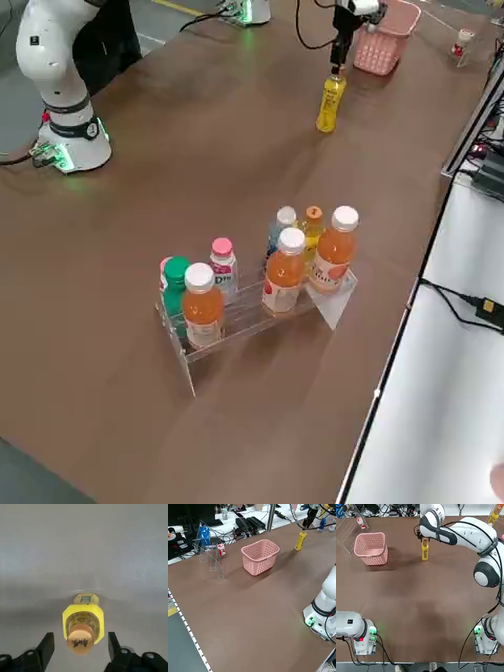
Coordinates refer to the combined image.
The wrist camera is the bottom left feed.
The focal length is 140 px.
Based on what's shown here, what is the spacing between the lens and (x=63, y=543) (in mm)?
346

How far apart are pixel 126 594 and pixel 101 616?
0.575 ft

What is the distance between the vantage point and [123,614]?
353 millimetres

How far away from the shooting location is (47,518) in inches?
13.55

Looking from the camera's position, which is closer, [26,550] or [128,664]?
[128,664]

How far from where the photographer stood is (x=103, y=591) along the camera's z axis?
0.351 meters

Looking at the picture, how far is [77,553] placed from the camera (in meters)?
0.346

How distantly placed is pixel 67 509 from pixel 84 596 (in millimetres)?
222

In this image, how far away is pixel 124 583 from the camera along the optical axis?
347 millimetres

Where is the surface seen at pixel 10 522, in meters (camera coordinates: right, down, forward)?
(-0.185, -0.167, 0.349)

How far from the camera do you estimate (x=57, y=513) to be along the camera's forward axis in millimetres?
342

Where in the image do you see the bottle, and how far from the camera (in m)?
(82, 615), 0.180 m

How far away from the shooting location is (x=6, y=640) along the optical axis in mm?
372

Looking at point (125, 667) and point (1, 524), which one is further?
point (1, 524)

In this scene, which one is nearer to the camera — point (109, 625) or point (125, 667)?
point (125, 667)

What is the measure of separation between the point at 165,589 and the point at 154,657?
0.303 m

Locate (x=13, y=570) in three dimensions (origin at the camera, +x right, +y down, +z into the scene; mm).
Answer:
(-183, -46, 358)

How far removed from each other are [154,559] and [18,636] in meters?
0.414
